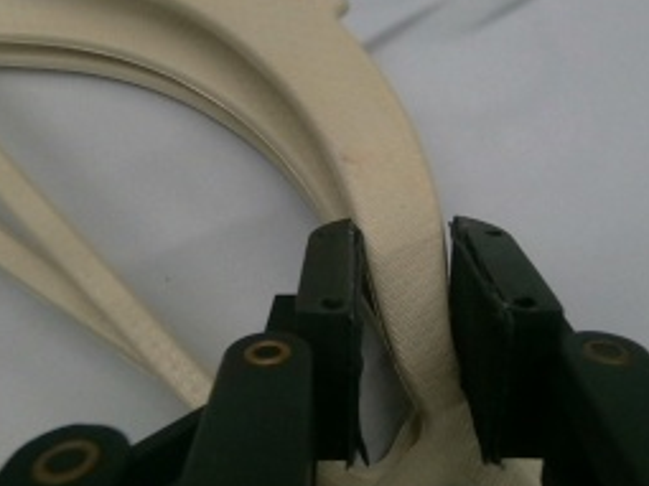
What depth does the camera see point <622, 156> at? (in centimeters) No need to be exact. ~13 cm.
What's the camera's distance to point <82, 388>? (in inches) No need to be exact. ~4 in.
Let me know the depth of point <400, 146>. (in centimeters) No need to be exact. ~9 cm.
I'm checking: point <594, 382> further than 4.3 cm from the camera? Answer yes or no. Yes.
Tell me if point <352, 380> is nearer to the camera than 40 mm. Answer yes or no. No.
